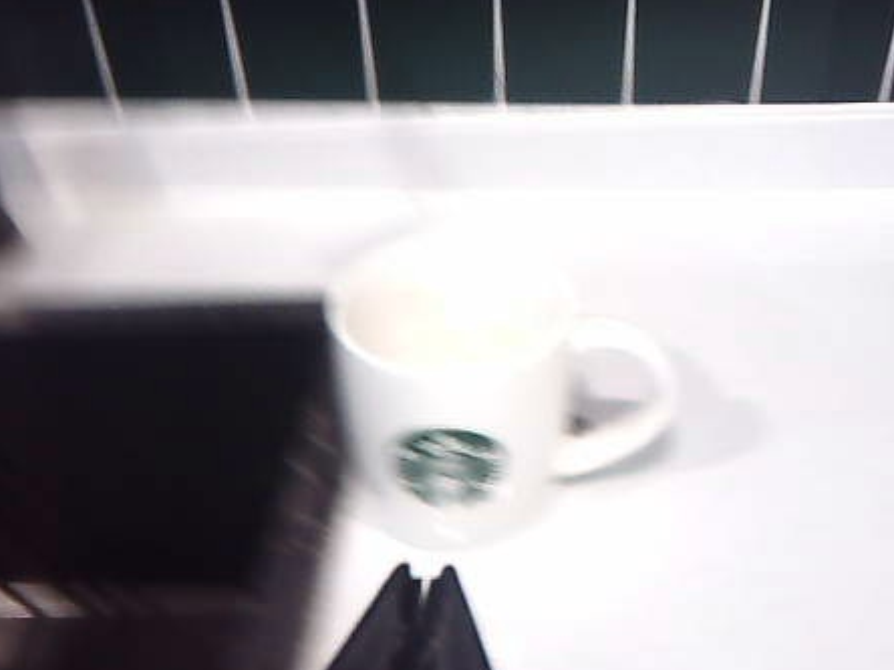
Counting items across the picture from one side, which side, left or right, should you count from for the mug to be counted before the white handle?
Left.
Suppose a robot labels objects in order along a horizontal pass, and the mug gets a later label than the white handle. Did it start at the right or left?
Right.
